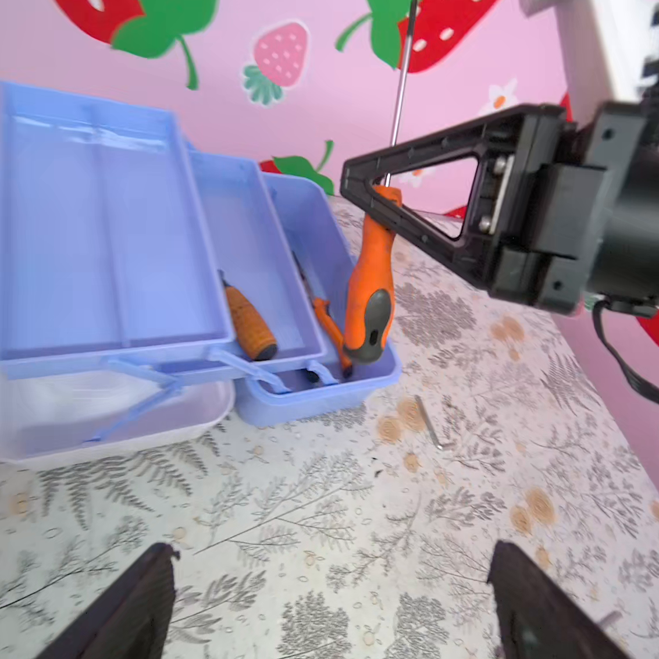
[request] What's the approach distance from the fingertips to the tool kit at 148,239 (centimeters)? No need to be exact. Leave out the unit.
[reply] 23
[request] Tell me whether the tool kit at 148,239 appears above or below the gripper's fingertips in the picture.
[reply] above
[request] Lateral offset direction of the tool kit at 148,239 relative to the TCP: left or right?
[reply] left
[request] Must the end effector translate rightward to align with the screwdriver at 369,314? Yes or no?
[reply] yes
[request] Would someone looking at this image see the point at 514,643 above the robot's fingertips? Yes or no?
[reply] no
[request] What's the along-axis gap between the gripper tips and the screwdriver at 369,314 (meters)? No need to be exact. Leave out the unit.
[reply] 0.12
